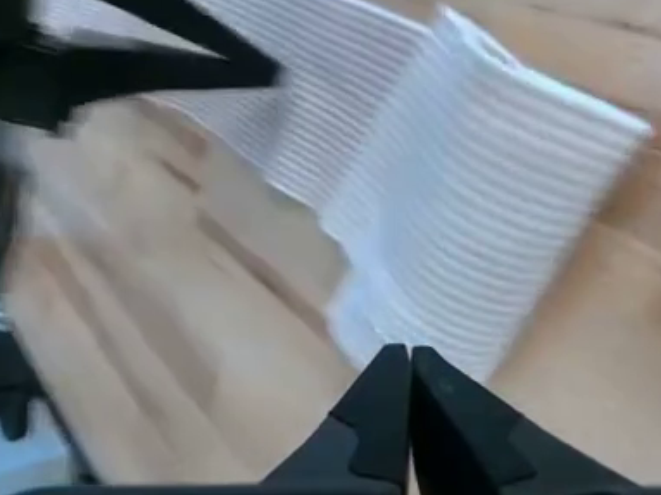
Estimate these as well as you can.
I'm trying to figure out how much farther back the spot at (x=225, y=290) is than the spot at (x=299, y=363). Any idea?

4 cm

quick q: the spot at (x=140, y=278) farther from cam than the spot at (x=577, y=245)?

Yes

need distance the spot at (x=140, y=278) to the spot at (x=577, y=245)

26 cm

